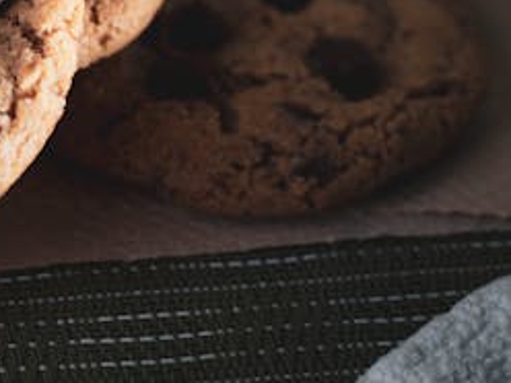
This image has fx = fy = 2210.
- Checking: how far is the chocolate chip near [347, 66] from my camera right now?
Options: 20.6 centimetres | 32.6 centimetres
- 32.6 centimetres
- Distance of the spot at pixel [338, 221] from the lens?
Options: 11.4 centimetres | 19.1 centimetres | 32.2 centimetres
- 32.2 centimetres
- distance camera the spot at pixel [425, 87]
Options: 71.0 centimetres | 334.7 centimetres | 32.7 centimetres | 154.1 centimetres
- 32.7 centimetres
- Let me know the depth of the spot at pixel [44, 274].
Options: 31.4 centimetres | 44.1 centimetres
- 31.4 centimetres
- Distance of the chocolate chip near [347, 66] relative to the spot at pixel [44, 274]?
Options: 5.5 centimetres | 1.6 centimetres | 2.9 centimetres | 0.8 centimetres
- 5.5 centimetres
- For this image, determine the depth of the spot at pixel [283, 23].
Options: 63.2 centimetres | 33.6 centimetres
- 33.6 centimetres
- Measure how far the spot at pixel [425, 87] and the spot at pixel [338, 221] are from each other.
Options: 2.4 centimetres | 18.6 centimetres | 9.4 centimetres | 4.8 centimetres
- 2.4 centimetres
